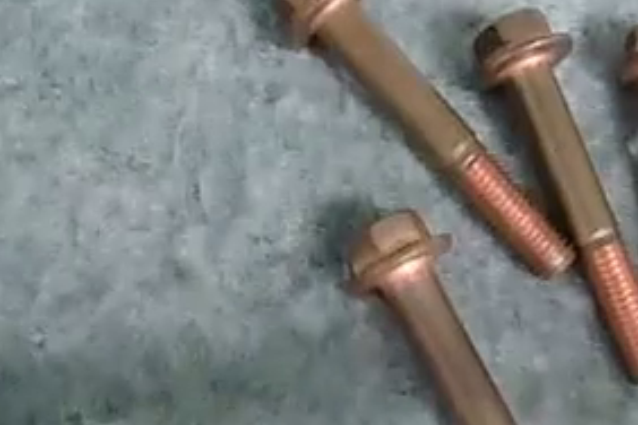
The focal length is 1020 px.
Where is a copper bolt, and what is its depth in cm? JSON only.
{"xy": [516, 50], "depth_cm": 19.6}
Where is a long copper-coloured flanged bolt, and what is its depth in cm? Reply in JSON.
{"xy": [392, 261], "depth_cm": 17.9}
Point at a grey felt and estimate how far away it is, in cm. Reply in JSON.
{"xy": [14, 193], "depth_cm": 17.7}
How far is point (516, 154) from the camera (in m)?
0.204
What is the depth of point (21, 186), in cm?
17.8
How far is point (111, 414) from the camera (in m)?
0.171
